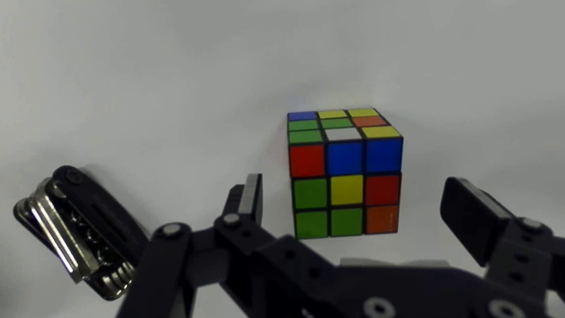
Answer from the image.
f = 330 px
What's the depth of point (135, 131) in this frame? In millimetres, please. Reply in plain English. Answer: From the lens, point (135, 131) is about 202 millimetres away.
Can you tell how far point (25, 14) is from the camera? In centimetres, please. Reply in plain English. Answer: The camera is separated from point (25, 14) by 17.5 centimetres.
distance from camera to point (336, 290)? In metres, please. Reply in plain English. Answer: Relative to the camera, point (336, 290) sits at a depth of 0.078 metres.
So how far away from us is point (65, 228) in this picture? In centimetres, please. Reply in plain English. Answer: Relative to the camera, point (65, 228) sits at a depth of 19.7 centimetres.
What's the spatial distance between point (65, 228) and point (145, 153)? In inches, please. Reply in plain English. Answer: From point (65, 228) to point (145, 153) it is 2.5 inches.
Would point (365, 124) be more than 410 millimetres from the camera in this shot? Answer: Nope
